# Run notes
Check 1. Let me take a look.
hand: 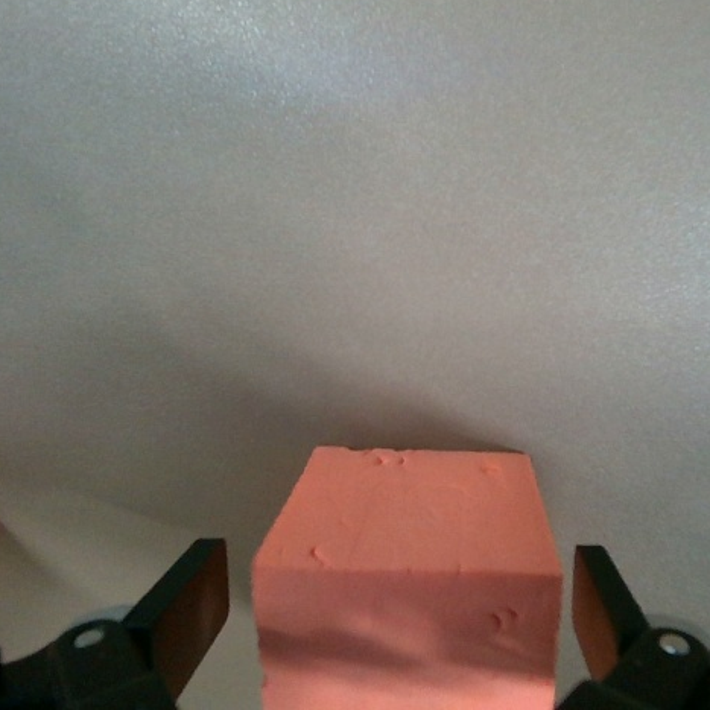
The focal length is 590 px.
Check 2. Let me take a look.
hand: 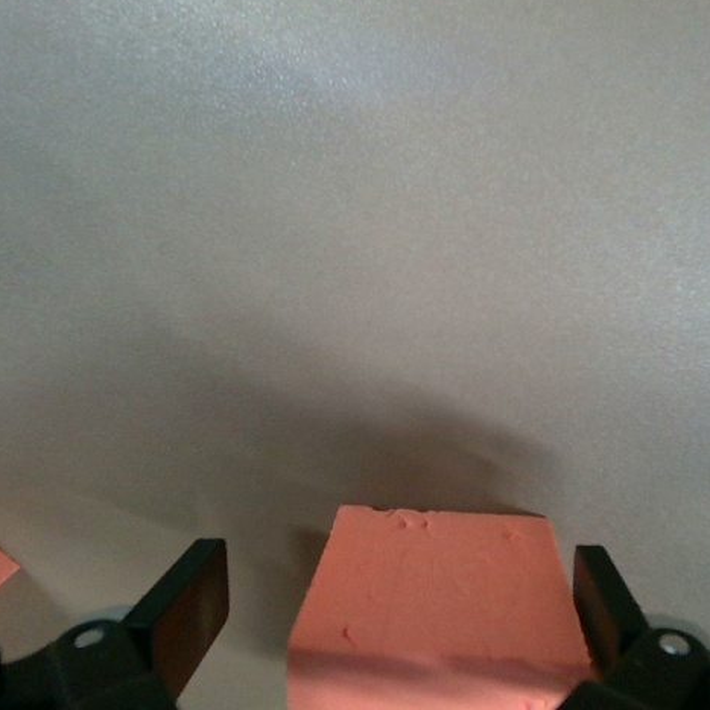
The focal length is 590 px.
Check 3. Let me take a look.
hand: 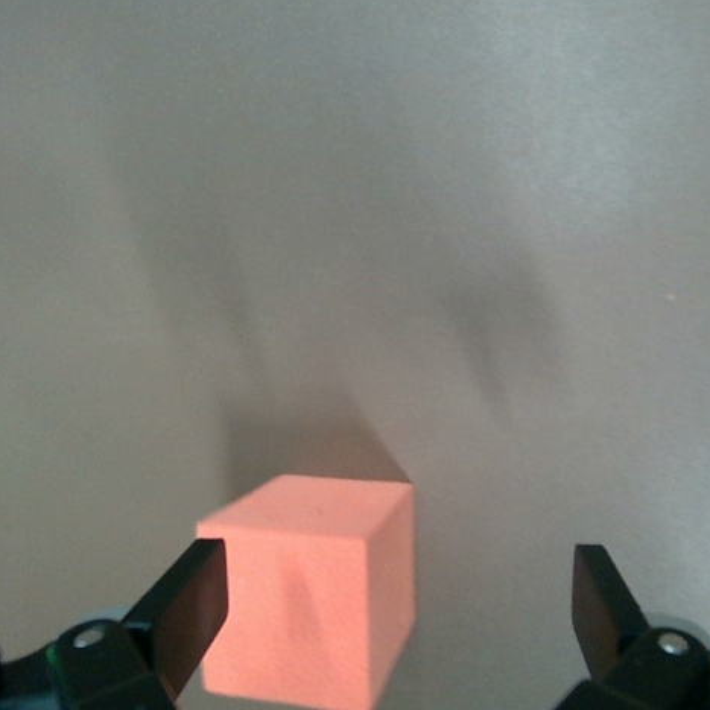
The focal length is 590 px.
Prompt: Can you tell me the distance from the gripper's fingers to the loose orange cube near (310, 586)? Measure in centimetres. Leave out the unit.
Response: 3.8

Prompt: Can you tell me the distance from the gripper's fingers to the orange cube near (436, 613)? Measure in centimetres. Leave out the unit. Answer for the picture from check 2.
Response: 3.6

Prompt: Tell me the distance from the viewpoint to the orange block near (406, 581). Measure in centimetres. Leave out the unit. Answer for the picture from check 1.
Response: 11.5

